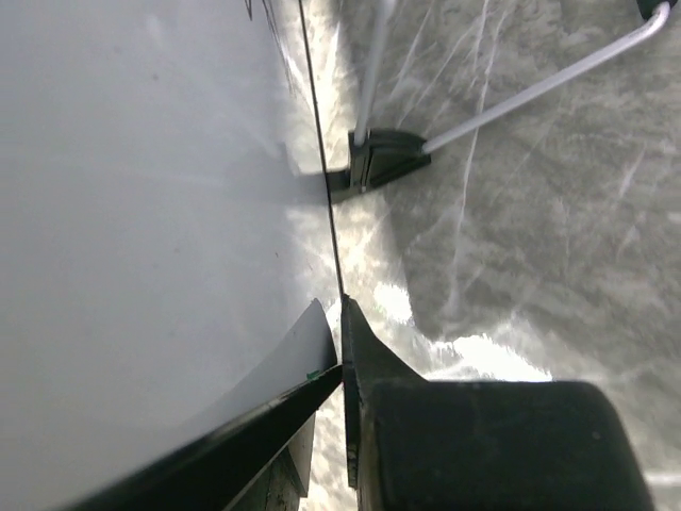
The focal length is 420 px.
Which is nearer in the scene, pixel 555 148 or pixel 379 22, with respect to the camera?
pixel 555 148

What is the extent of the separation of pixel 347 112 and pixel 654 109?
15.2 cm

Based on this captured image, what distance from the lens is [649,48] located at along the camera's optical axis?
14.5 cm

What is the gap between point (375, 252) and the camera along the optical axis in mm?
231

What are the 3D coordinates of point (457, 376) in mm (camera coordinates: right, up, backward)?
(51, -58, -196)

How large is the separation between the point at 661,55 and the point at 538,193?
6.0 centimetres

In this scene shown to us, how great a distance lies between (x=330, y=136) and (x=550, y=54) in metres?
0.129

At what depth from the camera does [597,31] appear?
0.513ft

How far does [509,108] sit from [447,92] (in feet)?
0.110

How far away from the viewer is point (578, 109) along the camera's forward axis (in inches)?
6.33

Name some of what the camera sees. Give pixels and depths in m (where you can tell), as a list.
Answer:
- grey marbled bench (553, 267): 0.167 m
- whiteboard (139, 213)
- metal rod (545, 84): 0.169 m

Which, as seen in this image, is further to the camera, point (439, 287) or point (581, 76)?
point (439, 287)

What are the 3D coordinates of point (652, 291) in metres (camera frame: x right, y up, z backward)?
(0.106, -0.013, -0.144)

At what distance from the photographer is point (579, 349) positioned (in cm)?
16.0

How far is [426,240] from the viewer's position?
0.208 meters

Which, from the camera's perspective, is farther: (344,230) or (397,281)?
(344,230)

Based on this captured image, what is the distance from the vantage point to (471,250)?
0.628ft

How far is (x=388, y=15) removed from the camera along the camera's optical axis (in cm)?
21.9
